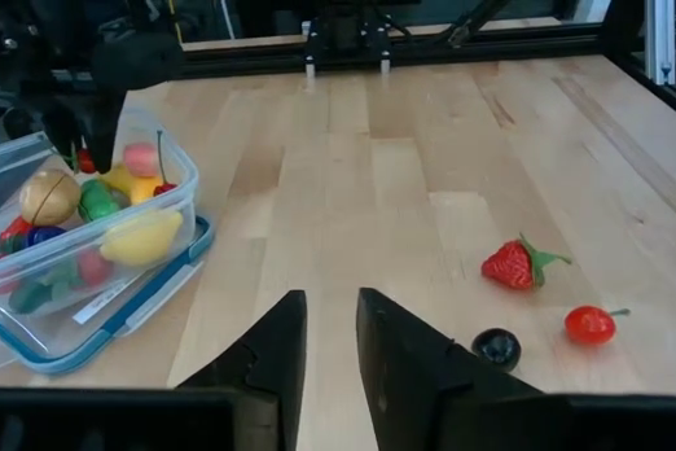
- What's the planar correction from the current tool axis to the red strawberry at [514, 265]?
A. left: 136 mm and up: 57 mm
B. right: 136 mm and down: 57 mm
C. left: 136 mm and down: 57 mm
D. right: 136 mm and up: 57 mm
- B
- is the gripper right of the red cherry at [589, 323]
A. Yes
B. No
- B
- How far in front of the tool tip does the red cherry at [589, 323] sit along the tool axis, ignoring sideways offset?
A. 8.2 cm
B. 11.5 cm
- B
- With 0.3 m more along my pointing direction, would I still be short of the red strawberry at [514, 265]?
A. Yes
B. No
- B
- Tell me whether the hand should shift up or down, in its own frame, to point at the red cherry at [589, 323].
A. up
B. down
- B
